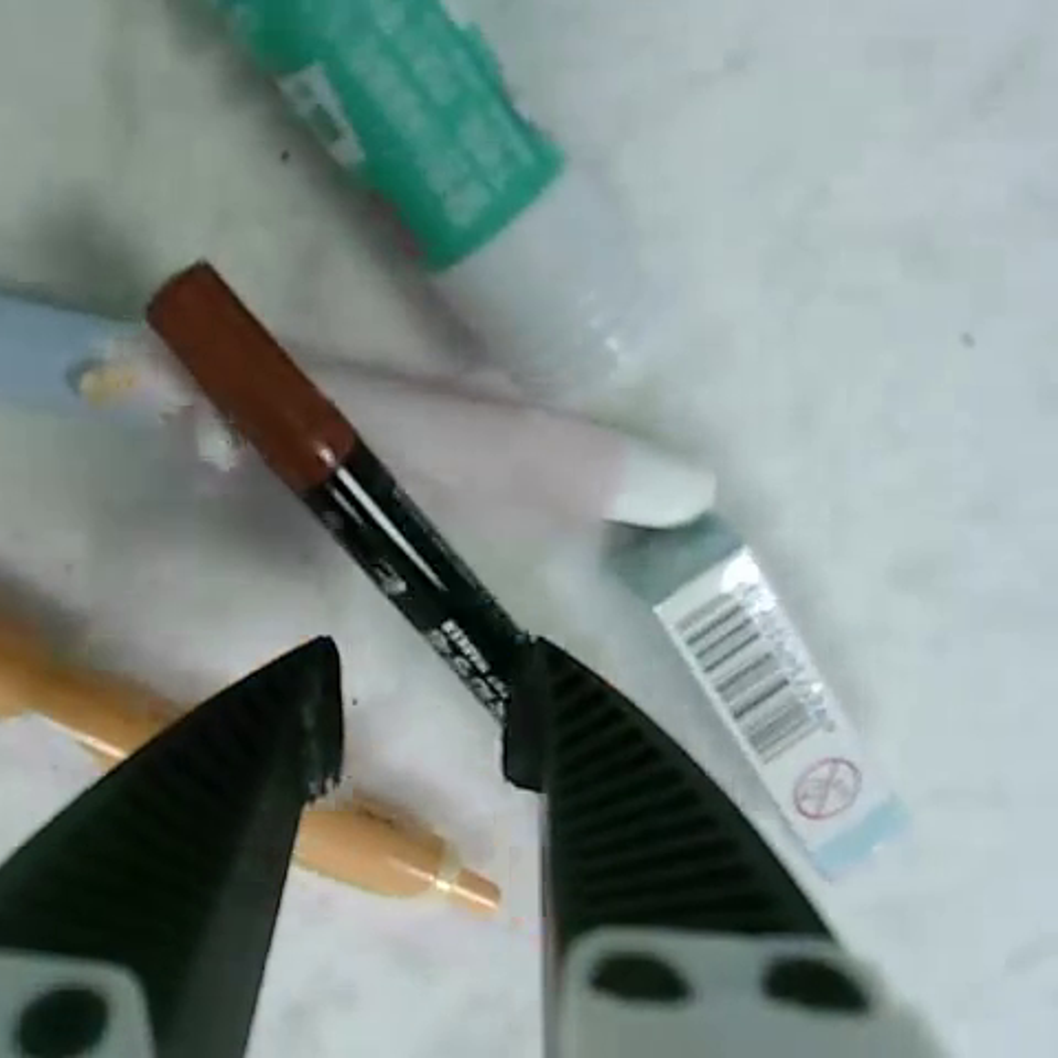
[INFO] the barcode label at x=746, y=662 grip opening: 14 millimeters
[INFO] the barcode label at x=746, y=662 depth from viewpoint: 155 millimeters
